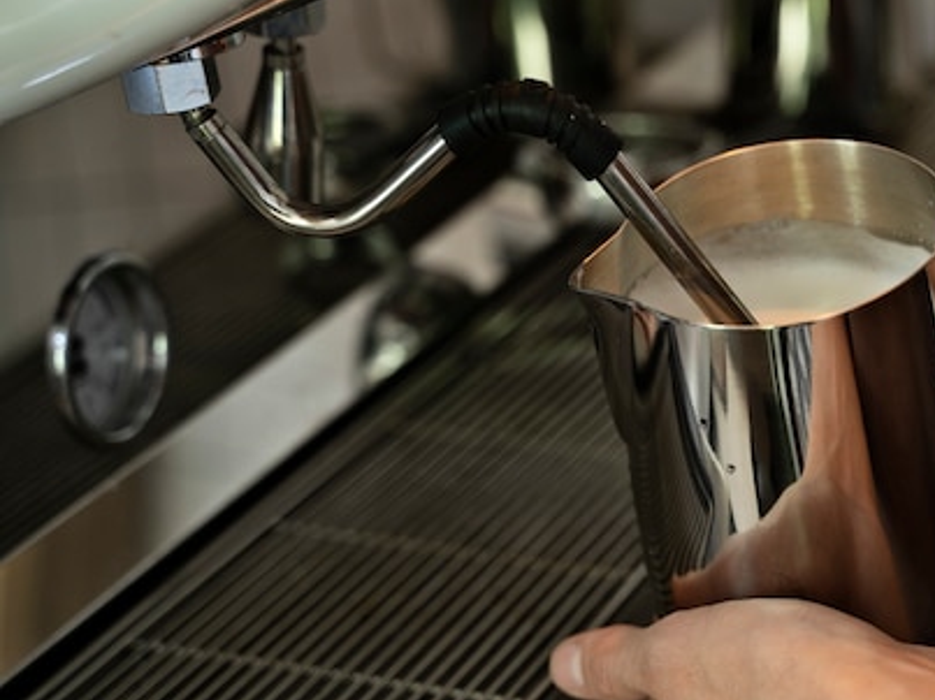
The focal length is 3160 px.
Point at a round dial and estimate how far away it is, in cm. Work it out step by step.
Location: (110, 348)
Edges: (103, 441), (114, 253)
Size in the image = √((114 - 103)² + (441 - 253)²) = 188 px
Actual size ≈ 6.3 cm
Depth = focal length · actual size / size in the image = 3160 · 6.3 / 188 = 105.9 cm
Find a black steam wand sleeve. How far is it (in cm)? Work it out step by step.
Location: (530, 121)
Edges: (439, 112), (618, 140)
Size in the image = √((618 - 439)² + (140 - 112)²) = 181 px
Actual size ≈ 4.6 cm
Depth = focal length · actual size / size in the image = 3160 · 4.6 / 181 = 80.3 cm
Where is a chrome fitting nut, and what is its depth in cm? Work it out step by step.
Location: (170, 84)
Edges: (126, 91), (216, 79)
Size in the image = √((216 - 126)² + (91 - 79)²) = 91 px
Actual size ≈ 2.3 cm
Depth = focal length · actual size / size in the image = 3160 · 2.3 / 91 = 79.9 cm
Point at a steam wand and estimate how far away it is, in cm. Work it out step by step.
Location: (465, 142)
Edges: (186, 128), (748, 309)
Size in the image = √((748 - 186)² + (309 - 128)²) = 590 px
Actual size ≈ 15.3 cm
Depth = focal length · actual size / size in the image = 3160 · 15.3 / 590 = 81.9 cm
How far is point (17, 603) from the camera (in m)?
0.967
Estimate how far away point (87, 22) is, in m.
0.733
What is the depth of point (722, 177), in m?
0.882
